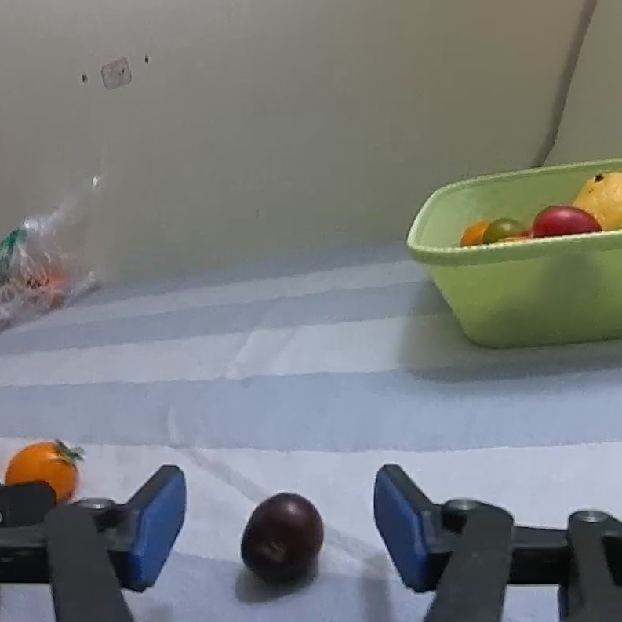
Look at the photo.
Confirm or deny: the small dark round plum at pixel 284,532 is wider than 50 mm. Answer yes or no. no
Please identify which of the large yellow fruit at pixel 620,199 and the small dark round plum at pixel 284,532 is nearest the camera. The small dark round plum, I think.
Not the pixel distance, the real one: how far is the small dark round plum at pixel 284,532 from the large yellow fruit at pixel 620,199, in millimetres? 199 mm or so.
